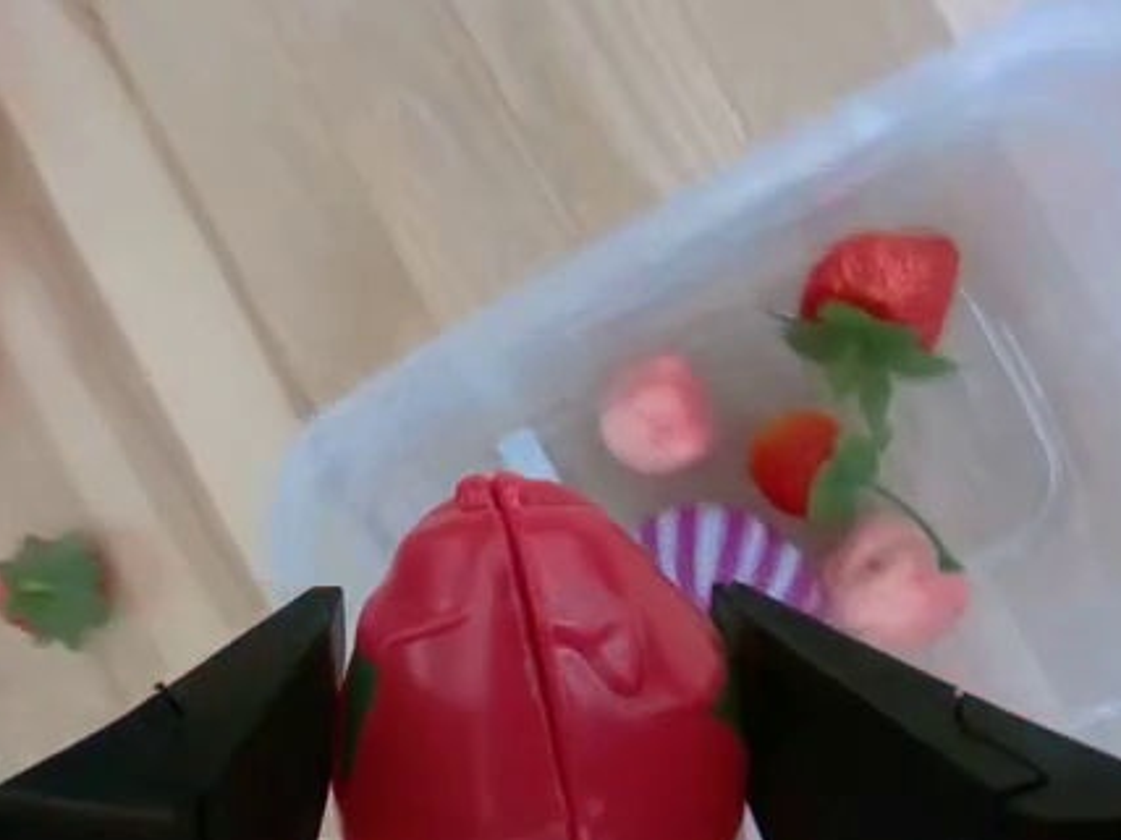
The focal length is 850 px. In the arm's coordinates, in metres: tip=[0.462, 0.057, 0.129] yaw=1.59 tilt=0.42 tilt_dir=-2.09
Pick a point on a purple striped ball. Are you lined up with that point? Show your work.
Purple striped ball: pixel (716, 548)
Going straight down, the gripper lands at: (524, 618)
Gap right in the image ≈ 0.019 m
Gap up in the image ≈ -0.009 m, ignoring height (the point only appears above the landing spot because of the viewpoint)
Image right, in the arm's axes = (cos(yaw), sin(yaw)) = (cos(1.59), sin(1.59)) = (-0.019, 1.000)
Image up, in the arm's axes = (-sin(yaw), cos(yaw)) = (-1.000, -0.019)
Move = gap right × image right + gap up × image up = 0.019 × (-0.019, 1.000) + (-0.009) × (-1.000, -0.019) = (0.009, 0.019) m
Target = tip + move = (0.462, 0.057) + (0.009, 0.019) = (0.471, 0.076) m
Distance to move = √(0.009² + 0.019²) = 0.021 m
Lined up (within 0.02 m)? 0.021 ≥ 0.02, so no
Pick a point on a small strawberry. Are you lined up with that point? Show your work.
Small strawberry: pixel (48, 587)
Going straight down, the gripper lands at: (524, 618)
Gap right in the image ≈ -0.183 m
Gap up in the image ≈ -0.040 m, ignoring height (the point only appears above the landing spot because of the viewpoint)
Image right, in the arm's axes = (cos(yaw), sin(yaw)) = (cos(1.59), sin(1.59)) = (-0.019, 1.000)
Image up, in the arm's axes = (-sin(yaw), cos(yaw)) = (-1.000, -0.019)
Move = gap right × image right + gap up × image up = -0.183 × (-0.019, 1.000) + (-0.040) × (-1.000, -0.019) = (0.043, -0.182) m
Target = tip + move = (0.462, 0.057) + (0.043, -0.182) = (0.505, -0.125) m
Distance to move = √(0.043² + (-0.182)²) = 0.187 m
Lined up (within 0.02 m)? 0.187 ≥ 0.02, so no
